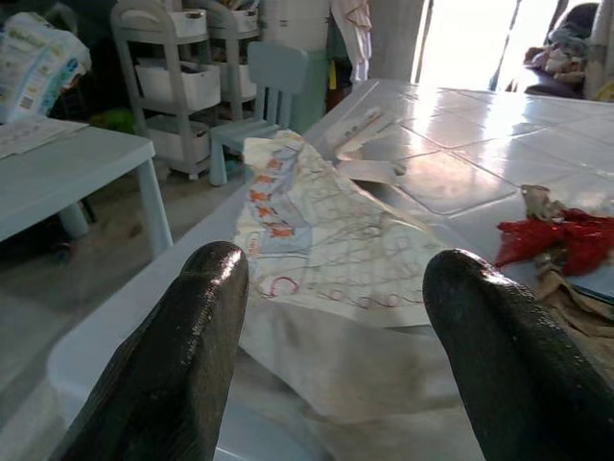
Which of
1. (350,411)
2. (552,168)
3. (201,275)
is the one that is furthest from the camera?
(552,168)

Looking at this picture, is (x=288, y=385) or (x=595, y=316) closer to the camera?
(x=288, y=385)

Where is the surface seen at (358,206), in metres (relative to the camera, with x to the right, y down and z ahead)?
(0.027, -0.013, 0.218)

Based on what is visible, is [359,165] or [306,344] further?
[359,165]

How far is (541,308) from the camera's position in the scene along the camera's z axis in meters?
0.071

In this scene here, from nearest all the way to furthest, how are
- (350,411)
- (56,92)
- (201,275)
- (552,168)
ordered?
1. (201,275)
2. (350,411)
3. (552,168)
4. (56,92)

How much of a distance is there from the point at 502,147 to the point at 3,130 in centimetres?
127.2

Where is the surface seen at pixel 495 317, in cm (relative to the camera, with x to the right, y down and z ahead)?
(3.4, 1.6, 7.1)

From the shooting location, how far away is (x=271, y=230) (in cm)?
25.7

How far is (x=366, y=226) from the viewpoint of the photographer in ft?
0.705

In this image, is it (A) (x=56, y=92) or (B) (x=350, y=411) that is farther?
(A) (x=56, y=92)

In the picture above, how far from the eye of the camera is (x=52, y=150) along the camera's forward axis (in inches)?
39.39

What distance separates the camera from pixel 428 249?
0.644 feet

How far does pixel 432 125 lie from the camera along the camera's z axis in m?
0.531

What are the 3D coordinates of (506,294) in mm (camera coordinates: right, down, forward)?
(37, 12, 74)

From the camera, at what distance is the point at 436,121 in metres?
0.546

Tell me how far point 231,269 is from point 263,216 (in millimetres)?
157

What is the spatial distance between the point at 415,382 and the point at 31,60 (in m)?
1.495

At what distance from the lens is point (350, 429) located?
136mm

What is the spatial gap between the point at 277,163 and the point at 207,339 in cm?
18.1

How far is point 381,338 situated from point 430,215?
15.5 cm

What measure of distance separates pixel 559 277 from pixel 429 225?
98 mm

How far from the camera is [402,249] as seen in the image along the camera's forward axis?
202mm
